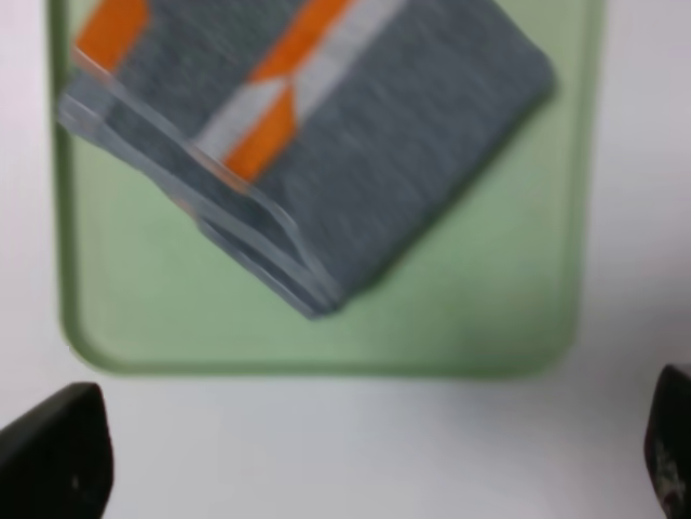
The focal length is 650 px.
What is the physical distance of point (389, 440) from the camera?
1.208 feet

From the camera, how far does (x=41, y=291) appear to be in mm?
356

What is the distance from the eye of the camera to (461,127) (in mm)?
298

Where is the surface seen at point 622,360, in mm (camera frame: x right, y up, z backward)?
(151, -57, -360)

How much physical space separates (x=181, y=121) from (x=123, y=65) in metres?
0.034

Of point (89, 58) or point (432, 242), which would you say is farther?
point (432, 242)

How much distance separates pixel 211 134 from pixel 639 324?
9.65 inches

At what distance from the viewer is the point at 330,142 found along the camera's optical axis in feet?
1.005

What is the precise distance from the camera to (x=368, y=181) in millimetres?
304

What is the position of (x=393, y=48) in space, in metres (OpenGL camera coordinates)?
(0.022, 0.093, -0.295)

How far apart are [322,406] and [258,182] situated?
133 millimetres

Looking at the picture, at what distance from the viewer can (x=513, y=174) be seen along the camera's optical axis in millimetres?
344

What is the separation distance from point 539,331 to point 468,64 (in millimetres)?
148

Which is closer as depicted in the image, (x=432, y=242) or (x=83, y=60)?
(x=83, y=60)

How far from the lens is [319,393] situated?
0.365 meters

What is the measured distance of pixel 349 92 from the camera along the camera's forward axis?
302mm

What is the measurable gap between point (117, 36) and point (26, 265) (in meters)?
0.138

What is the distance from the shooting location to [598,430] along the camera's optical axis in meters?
0.366

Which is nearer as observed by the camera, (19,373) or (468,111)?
(468,111)

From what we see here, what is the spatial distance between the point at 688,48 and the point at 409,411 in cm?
23.8

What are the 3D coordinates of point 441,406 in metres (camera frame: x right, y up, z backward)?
(0.053, -0.083, -0.365)
